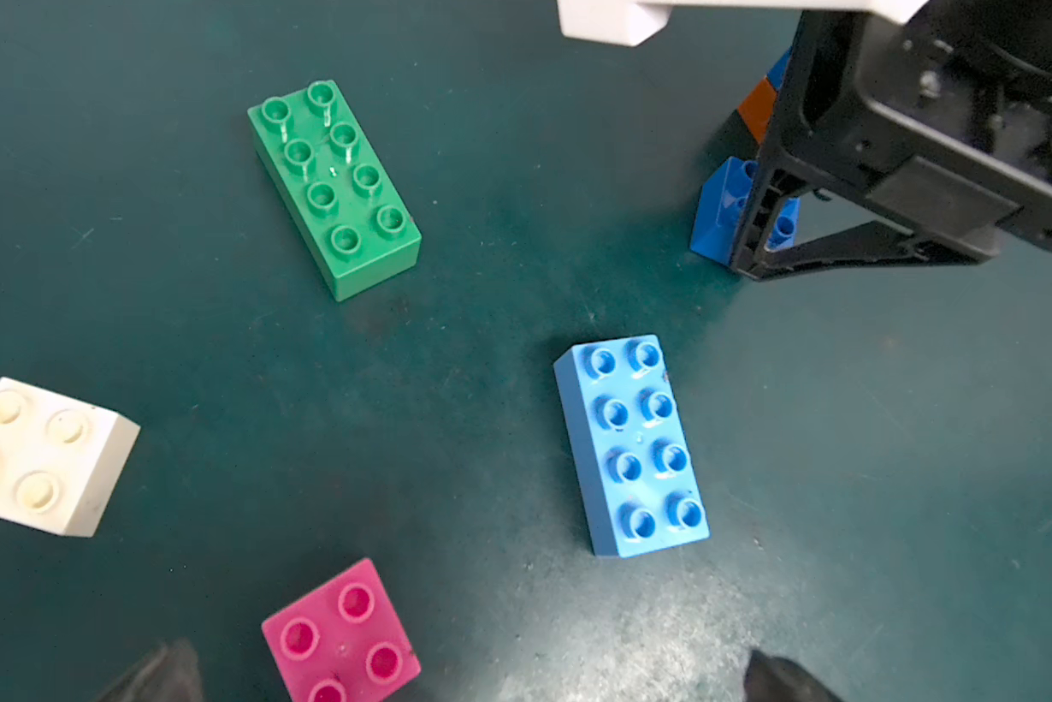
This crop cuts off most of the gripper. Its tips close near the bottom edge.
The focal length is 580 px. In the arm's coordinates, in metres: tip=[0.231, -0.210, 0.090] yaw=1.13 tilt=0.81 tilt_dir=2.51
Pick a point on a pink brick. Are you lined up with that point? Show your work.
Pink brick: pixel (339, 644)
Where the gripper would land if lowered straight down: (421, 641)
Gap right in the image ≈ -0.024 m
Gap up in the image ≈ 0.001 m
Image right, in the arm's axes = (cos(yaw), sin(yaw)) = (cos(1.13), sin(1.13)) = (0.427, 0.904)
Image up, in the arm's axes = (-sin(yaw), cos(yaw)) = (-0.904, 0.427)
Move = gap right · image right + gap up · image up = -0.024 · (0.427, 0.904) + 0.001 · (-0.904, 0.427) = (-0.011, -0.021) m
New position = tip + move = (0.231, -0.210) + (-0.011, -0.021) = (0.220, -0.231) m
Distance to move = √((-0.011)² + (-0.021)²) = 0.024 m
Lined up (within 0.02 m)? 0.024 ≥ 0.02, so no
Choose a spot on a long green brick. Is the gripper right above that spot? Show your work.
Long green brick: pixel (339, 194)
Where the gripper would land if lowered straight down: (421, 641)
Gap right in the image ≈ -0.032 m
Gap up in the image ≈ 0.126 m
Image right, in the arm's axes = (cos(yaw), sin(yaw)) = (cos(1.13), sin(1.13)) = (0.427, 0.904)
Image up, in the arm's axes = (-sin(yaw), cos(yaw)) = (-0.904, 0.427)
Move = gap right · image right + gap up · image up = -0.032 · (0.427, 0.904) + 0.126 · (-0.904, 0.427) = (-0.128, 0.025) m
New position = tip + move = (0.231, -0.210) + (-0.128, 0.025) = (0.103, -0.185) m
Distance to move = √((-0.128)² + 0.025²) = 0.130 m
Lined up (within 0.02 m)? 0.130 ≥ 0.02, so no
